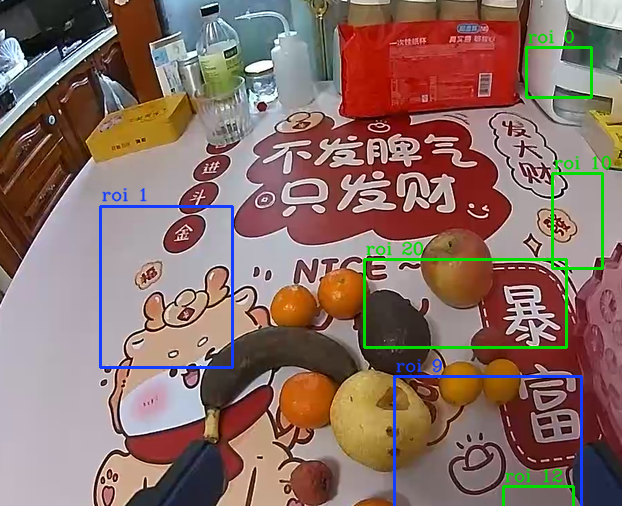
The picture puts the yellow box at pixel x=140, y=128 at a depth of 66.7 cm.
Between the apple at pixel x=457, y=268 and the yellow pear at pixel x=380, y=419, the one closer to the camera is the yellow pear.
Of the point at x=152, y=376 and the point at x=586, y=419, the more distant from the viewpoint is the point at x=152, y=376.
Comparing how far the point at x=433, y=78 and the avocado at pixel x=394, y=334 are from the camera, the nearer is the avocado at pixel x=394, y=334.
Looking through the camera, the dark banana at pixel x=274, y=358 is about 34.0 cm away.
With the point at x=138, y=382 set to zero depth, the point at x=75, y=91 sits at 118.9 cm.
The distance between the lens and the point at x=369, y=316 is 32.6 cm.
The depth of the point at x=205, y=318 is 40.9 cm.
